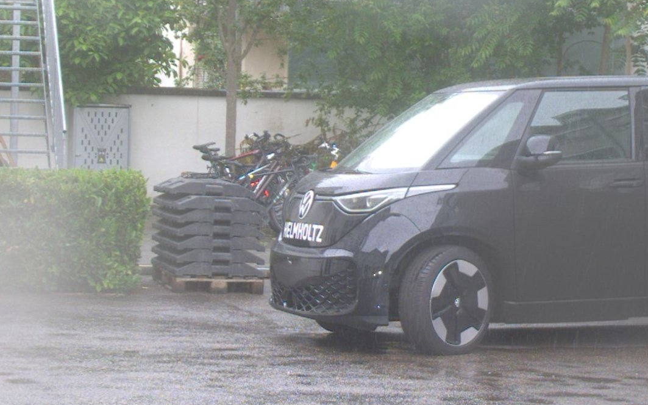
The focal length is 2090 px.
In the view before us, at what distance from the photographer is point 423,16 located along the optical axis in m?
27.5

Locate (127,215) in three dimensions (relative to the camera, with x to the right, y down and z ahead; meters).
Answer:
(-1.66, 0.11, 17.55)

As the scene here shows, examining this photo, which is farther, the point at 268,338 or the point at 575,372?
the point at 268,338

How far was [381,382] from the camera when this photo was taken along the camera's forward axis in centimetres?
1179

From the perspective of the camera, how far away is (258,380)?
1188 centimetres

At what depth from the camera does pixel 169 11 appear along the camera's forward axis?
99.2 feet

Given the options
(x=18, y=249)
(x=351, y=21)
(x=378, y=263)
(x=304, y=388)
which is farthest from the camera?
(x=351, y=21)

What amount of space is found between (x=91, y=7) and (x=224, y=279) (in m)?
11.9

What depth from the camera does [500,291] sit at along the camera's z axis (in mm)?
14079

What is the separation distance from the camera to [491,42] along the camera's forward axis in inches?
1041

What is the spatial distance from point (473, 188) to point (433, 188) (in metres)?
0.27

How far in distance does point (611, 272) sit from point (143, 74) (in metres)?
16.8

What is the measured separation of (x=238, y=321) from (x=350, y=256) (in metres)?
2.10

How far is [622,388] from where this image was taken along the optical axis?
12030 millimetres

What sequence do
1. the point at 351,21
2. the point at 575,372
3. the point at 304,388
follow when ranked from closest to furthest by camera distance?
the point at 304,388 < the point at 575,372 < the point at 351,21

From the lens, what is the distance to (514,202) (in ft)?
45.8

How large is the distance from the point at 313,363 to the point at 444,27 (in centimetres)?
1483

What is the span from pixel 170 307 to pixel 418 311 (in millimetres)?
2826

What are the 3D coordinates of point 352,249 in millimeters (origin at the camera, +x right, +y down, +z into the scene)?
(185, 310, 13858)

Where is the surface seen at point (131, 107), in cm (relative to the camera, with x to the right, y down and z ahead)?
(-280, -137, 3030)

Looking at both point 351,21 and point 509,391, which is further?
point 351,21

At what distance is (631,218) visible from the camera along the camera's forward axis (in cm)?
1424

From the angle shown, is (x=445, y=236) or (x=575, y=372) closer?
(x=575, y=372)
